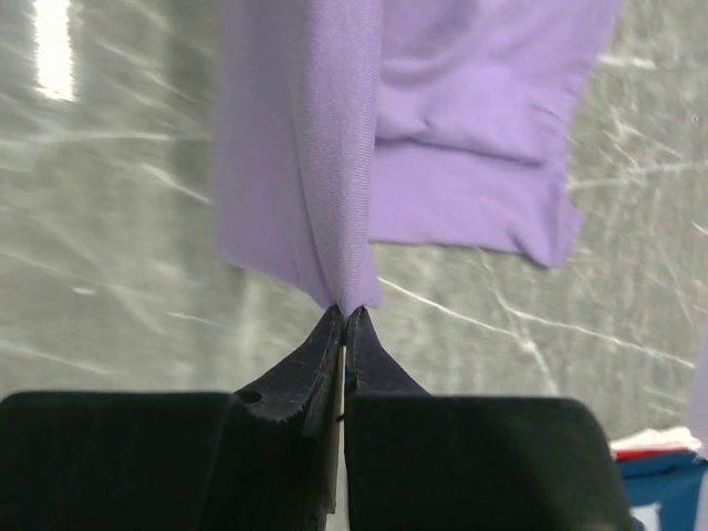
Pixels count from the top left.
Determine whether the point at x=645, y=219 or the point at x=121, y=328 is closer to the camera. Use a full sentence.
Answer:
Of the two, the point at x=645, y=219 and the point at x=121, y=328, the one nearest the camera is the point at x=121, y=328.
Could you tell me how far apart the point at x=678, y=204 and the point at x=645, y=219 really are? Use a full sentence.
Answer:
The actual distance between the point at x=678, y=204 and the point at x=645, y=219 is close to 52 millimeters.
Which of the point at x=248, y=392 or the point at x=510, y=232 is the shorter distance from the camera? Use a full sentence.
Answer:
Depth-wise, of the point at x=248, y=392 and the point at x=510, y=232, the nearer is the point at x=248, y=392.
For the point at x=678, y=204 and the point at x=340, y=165, whose distance to the camera is larger? Use a full sentence.
Answer:
Of the pair the point at x=678, y=204 and the point at x=340, y=165, the one farther out is the point at x=678, y=204.
What's the range from the camera to the point at x=644, y=216? Use a full sentence.
Answer:
From the viewpoint of this photo, the point at x=644, y=216 is 438 millimeters away.
